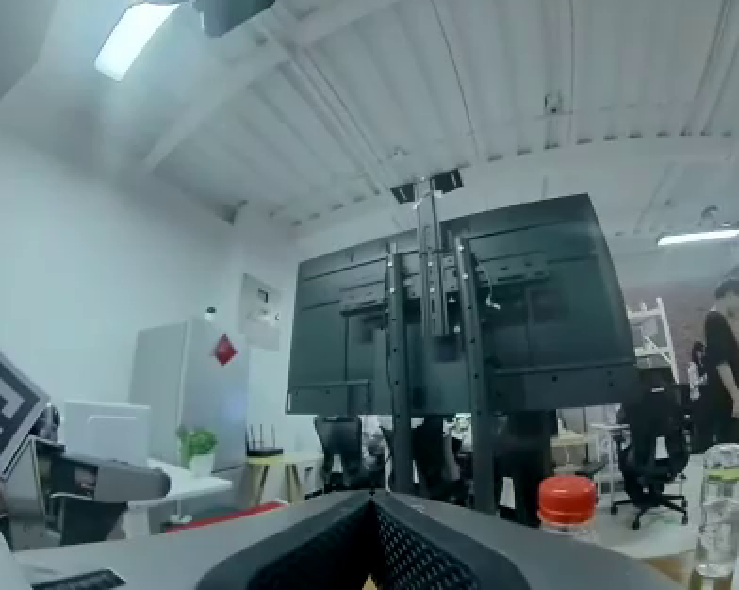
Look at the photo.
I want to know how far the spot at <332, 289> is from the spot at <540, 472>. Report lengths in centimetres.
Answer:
130
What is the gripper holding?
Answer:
The gripper isn't holding anything.
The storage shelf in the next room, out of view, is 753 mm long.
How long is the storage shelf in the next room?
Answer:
753 mm
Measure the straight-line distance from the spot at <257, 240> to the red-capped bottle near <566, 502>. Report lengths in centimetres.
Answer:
285
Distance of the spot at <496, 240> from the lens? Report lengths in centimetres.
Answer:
93
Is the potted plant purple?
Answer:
No, it's green.
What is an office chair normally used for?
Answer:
It is used for sitting on, usually at a desk.
